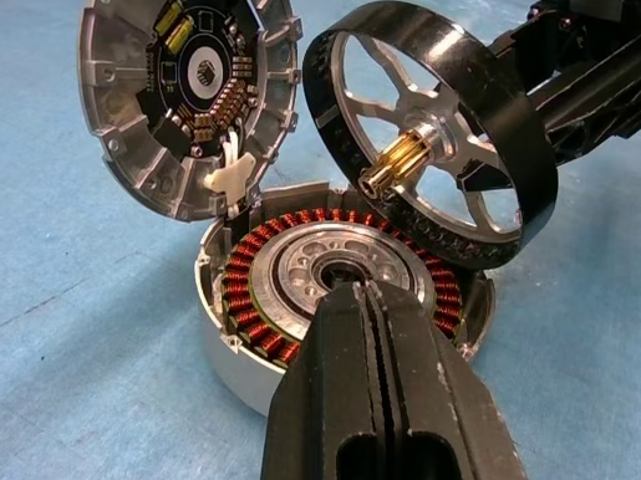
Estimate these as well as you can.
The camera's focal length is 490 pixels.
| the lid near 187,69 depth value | 14.3 centimetres. |
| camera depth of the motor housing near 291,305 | 14.5 centimetres. |
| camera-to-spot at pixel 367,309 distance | 8.7 centimetres. |
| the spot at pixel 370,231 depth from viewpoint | 17.5 centimetres. |
